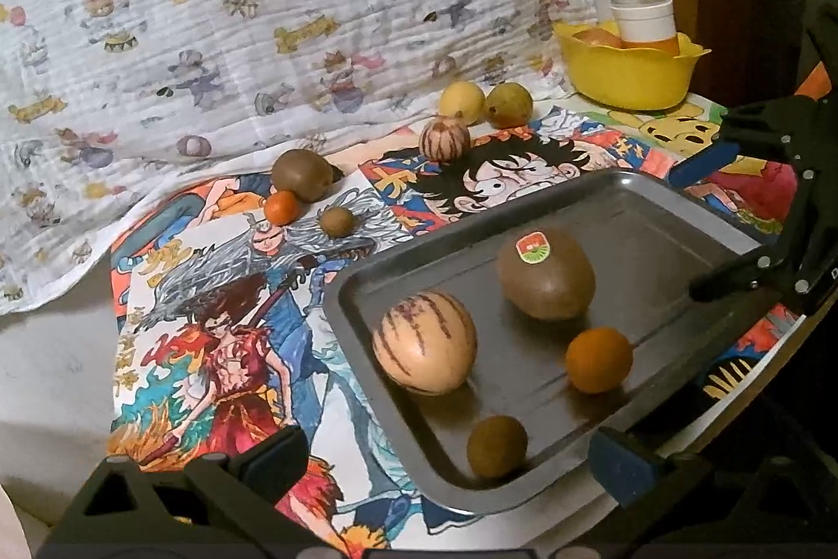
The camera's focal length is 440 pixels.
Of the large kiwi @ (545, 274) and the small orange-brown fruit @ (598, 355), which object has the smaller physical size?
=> The small orange-brown fruit
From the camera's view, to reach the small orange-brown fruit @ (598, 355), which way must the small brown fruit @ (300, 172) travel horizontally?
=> Right
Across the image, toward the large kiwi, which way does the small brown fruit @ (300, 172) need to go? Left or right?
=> Right
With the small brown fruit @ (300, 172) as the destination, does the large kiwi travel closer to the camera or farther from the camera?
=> Farther
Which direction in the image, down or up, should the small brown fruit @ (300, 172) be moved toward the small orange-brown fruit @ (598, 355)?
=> Down
